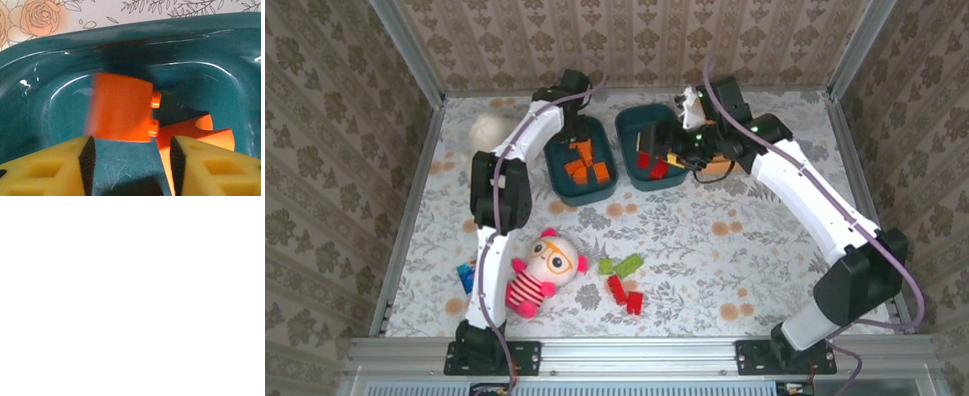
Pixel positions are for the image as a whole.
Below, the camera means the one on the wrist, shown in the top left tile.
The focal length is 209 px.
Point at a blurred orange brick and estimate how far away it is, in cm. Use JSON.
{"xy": [122, 114], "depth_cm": 11.6}
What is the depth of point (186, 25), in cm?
7.1
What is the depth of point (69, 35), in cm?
7.5
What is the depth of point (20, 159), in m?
0.069
